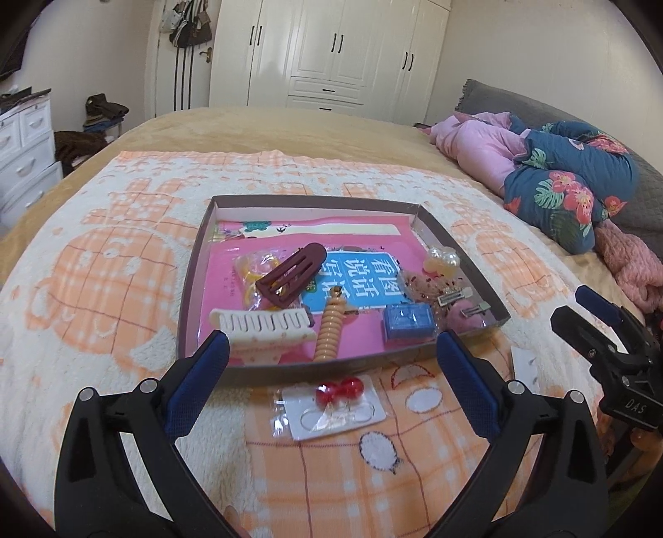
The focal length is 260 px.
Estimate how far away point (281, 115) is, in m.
1.059
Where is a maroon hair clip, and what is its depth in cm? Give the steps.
Pixel: (290, 275)
Edges: (284, 260), (305, 288)
Size in pixels = sqrt((305 - 284)**2 + (288 - 260)**2) = 35 px
Physical size ~ 3.2 cm
Depth = focal length * physical size / size in pixels = 260 * 3.2 / 35 = 23.8 cm
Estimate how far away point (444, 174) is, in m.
0.709
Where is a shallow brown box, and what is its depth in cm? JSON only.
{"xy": [465, 260], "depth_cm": 28.7}
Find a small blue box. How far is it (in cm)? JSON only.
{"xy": [407, 320], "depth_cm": 20.6}
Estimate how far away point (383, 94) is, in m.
2.240
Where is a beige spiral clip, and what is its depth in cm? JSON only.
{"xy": [329, 331], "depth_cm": 19.7}
